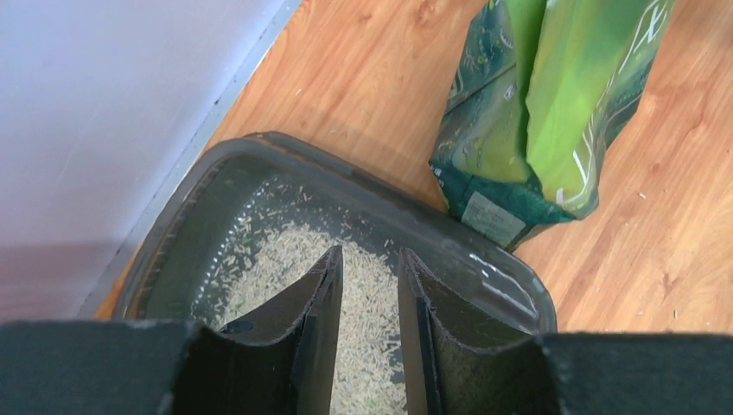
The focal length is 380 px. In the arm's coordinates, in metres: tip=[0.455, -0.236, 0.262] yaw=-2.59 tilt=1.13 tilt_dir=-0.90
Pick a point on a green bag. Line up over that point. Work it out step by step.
Green bag: pixel (530, 127)
Where the gripper would land: (425, 280)
Gap right in the picture ≈ 0.068 m
Gap up in the picture ≈ 0.057 m
Picture right, in the arm's axes = (cos(yaw), sin(yaw)) = (cos(-2.59), sin(-2.59)) = (-0.852, -0.524)
Picture up, in the arm's axes = (-sin(yaw), cos(yaw)) = (0.524, -0.852)
Move = gap right * picture right + gap up * picture up = 0.068 * (-0.852, -0.524) + 0.057 * (0.524, -0.852) = (-0.028, -0.084) m
Target = tip + move = (0.455, -0.236) + (-0.028, -0.084) = (0.427, -0.320) m
Distance to move = sqrt((-0.028)^2 + (-0.084)^2) = 0.089 m
Already lined up (within 0.02 m)? 0.089 >= 0.02, so no
